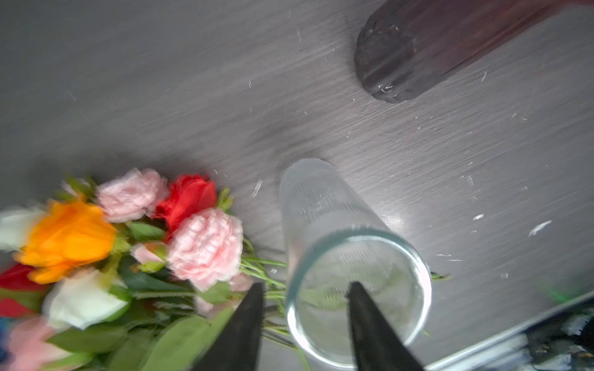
Filling the blank in 'the pink ruffled bloom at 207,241 is to the ___ of the white rose at 79,303', which word makes it true, right or left?
(a) right (b) left
a
If a box is put right beside the white rose at 79,303 on its left-hand side in the picture, is it horizontally closer to the pink ruffled bloom than the white rose at 79,303 is?
(a) yes (b) no
b
In top-left-origin pixel coordinates, is the y of the pink ruffled bloom minus the y of the white rose at 79,303 positive or negative?
(a) positive (b) negative
b
Sorting by position in the frame with the lowest in the image listed first, which of the pink ruffled bloom or the white rose at 79,303 comes first?
(a) the pink ruffled bloom (b) the white rose
b
